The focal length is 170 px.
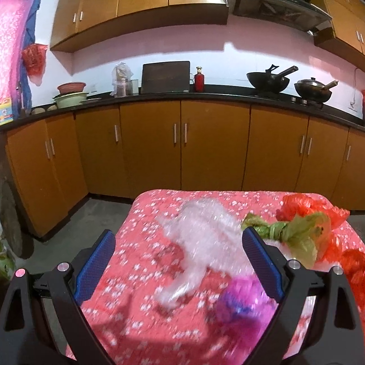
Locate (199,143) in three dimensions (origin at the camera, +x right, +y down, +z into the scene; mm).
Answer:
(92, -221, 953)

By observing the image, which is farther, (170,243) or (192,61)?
(192,61)

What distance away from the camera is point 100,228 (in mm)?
1022

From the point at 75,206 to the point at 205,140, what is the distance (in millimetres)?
1061

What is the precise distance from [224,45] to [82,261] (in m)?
1.623

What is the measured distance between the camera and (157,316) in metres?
0.168

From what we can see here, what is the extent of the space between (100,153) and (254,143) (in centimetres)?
98.8

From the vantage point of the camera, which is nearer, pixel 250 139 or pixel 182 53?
pixel 250 139

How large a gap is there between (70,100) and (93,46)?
68.8 cm

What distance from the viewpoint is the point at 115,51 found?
1228 millimetres

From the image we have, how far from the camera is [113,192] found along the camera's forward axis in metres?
1.218

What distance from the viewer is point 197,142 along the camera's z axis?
95.5cm

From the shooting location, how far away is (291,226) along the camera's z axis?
0.180 metres

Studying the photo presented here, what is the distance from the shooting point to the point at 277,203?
0.387 meters

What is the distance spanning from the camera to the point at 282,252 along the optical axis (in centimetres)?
20.9

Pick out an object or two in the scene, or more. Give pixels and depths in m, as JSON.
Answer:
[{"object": "olive bag", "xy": [292, 233], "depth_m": 0.186}, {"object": "magenta bag", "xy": [239, 297], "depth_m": 0.150}]

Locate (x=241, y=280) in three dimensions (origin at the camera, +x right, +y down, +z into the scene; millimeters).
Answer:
(68, 112, 167)

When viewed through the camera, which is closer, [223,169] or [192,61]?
[223,169]
